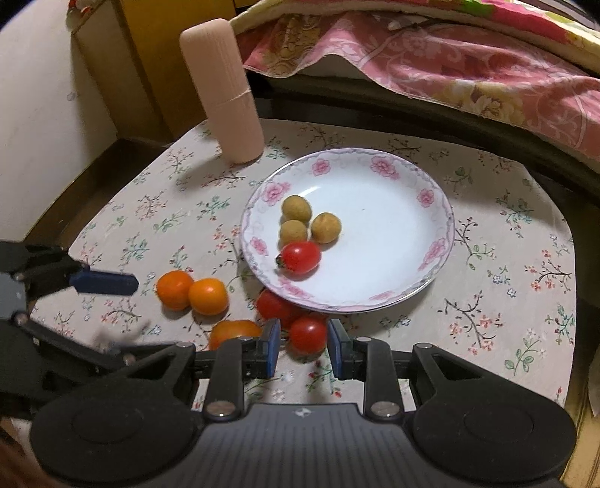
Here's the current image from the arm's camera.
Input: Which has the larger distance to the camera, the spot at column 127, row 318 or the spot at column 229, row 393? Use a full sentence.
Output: In terms of distance to the camera, between the spot at column 127, row 318 and the spot at column 229, row 393 the larger belongs to the spot at column 127, row 318.
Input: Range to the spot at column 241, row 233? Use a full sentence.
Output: Along the camera's viewing axis, the spot at column 241, row 233 is 0.232 metres out.
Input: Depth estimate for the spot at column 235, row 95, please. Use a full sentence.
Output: Looking through the camera, the spot at column 235, row 95 is about 0.261 metres away.
